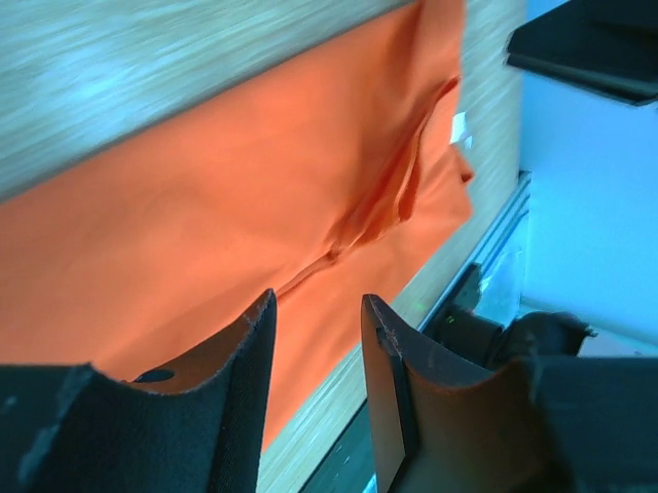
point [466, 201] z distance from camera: 16.7 inches
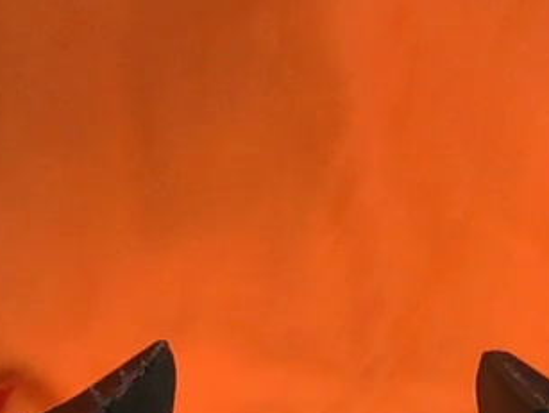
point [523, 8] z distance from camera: 9.0 inches
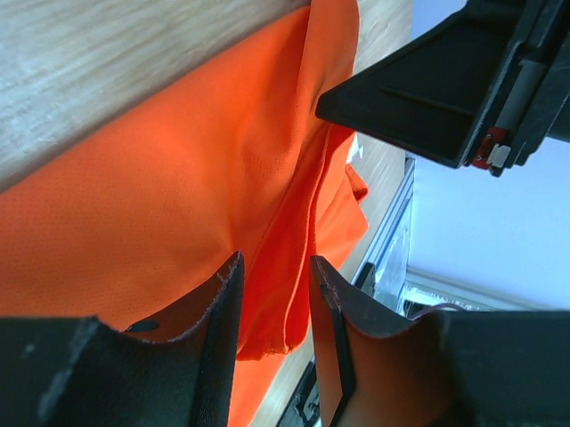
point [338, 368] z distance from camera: 2.9 inches
